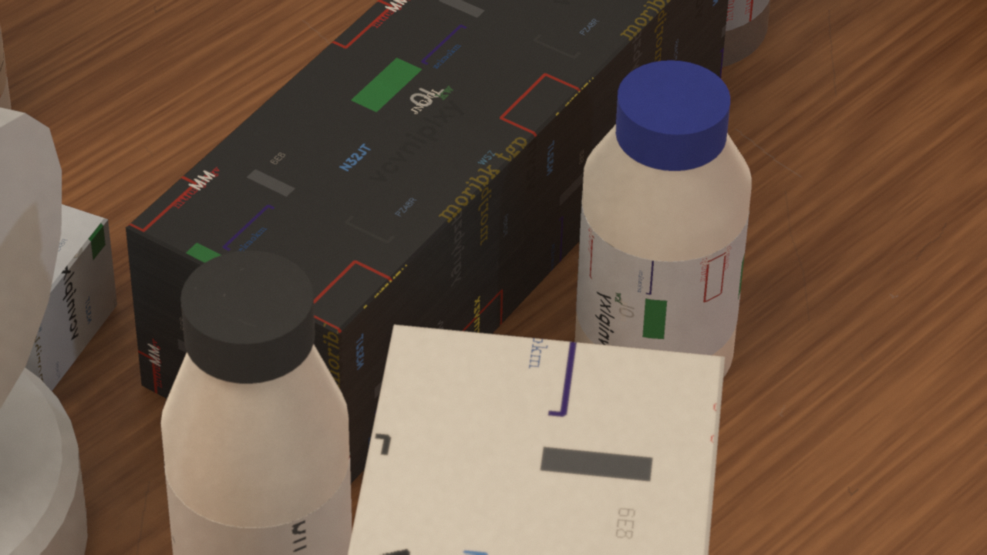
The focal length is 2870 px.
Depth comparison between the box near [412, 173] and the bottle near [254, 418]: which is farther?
the box

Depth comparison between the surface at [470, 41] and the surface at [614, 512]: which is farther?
the surface at [470, 41]

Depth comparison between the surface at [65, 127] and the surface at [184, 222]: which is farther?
the surface at [65, 127]

